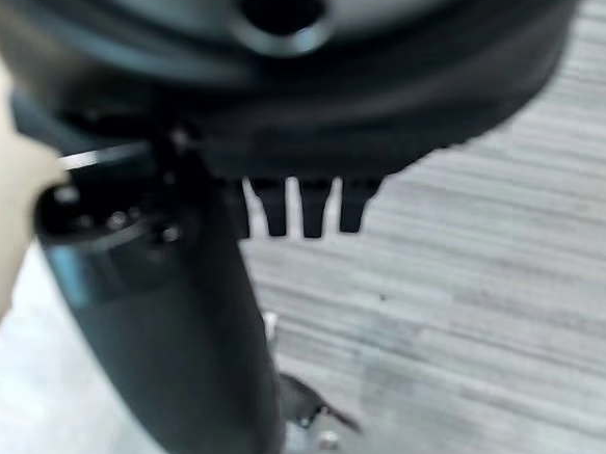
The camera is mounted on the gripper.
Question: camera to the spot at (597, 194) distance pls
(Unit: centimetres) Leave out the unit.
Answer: 57.3

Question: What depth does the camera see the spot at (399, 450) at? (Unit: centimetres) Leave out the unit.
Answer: 47.8

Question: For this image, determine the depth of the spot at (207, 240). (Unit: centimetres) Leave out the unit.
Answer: 6.6

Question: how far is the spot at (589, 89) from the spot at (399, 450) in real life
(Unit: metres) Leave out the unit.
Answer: 0.801

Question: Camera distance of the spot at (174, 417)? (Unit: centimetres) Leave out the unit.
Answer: 7.1

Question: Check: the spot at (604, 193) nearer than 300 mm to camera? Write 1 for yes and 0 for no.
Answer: 0

